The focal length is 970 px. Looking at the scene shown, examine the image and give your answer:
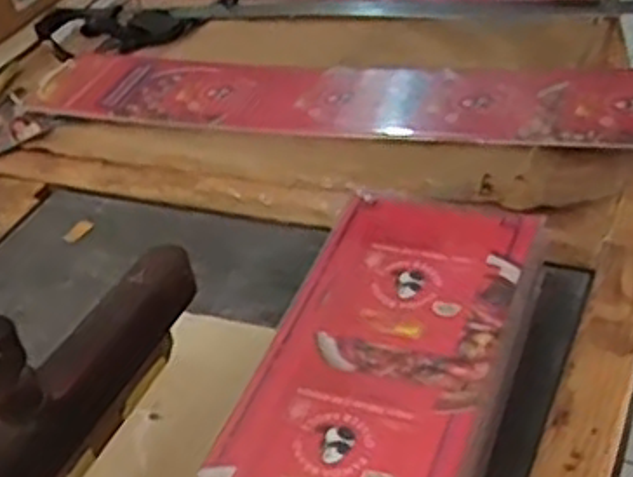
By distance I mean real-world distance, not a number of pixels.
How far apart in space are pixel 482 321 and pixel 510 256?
52 mm

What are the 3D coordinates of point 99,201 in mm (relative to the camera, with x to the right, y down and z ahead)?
(-160, -27, 703)

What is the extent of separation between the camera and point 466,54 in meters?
0.862

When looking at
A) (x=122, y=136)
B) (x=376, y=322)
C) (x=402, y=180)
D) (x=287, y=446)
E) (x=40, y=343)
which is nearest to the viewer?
(x=287, y=446)

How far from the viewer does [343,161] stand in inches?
27.17

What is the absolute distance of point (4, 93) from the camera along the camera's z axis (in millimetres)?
856

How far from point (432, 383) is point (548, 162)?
0.871ft

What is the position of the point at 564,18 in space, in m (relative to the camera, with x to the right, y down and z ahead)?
(0.216, -0.192, 0.851)

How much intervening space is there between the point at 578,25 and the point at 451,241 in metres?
0.399

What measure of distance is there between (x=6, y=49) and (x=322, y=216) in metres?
0.469

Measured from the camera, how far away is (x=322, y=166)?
695mm

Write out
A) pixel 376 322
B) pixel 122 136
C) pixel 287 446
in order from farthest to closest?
pixel 122 136 > pixel 376 322 > pixel 287 446

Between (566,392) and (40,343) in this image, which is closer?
(566,392)

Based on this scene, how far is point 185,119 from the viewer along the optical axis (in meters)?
0.777

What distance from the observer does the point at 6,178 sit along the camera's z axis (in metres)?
0.759

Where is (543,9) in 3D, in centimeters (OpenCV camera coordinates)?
(20.2, -20.5, 86.9)

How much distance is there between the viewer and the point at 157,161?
2.445 feet

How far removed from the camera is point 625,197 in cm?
63.7

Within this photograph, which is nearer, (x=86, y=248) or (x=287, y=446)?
(x=287, y=446)

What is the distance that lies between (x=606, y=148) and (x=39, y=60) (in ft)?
1.725

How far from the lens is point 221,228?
66.0 cm

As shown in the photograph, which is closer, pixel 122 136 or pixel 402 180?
pixel 402 180

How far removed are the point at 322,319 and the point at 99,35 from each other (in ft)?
1.697
